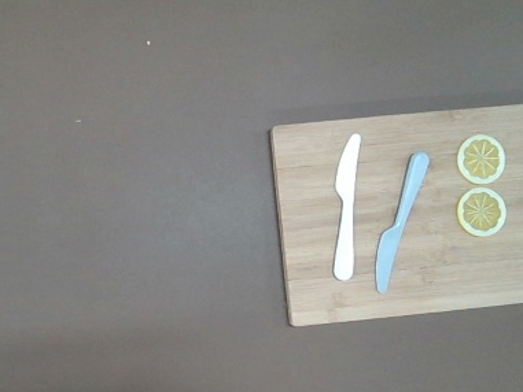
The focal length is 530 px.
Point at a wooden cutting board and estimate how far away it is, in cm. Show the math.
Pixel: (446, 270)
Edges: (406, 116), (426, 312)
Size in pixels = √((426 − 406)² + (312 − 116)²) = 197 px
Real size ≈ 23.6 cm
Distance = focal length × real size ÷ size in pixels = 530 × 23.6 ÷ 197 = 63.5 cm
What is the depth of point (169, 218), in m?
0.638
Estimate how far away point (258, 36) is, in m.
0.645
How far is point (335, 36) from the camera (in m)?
0.646
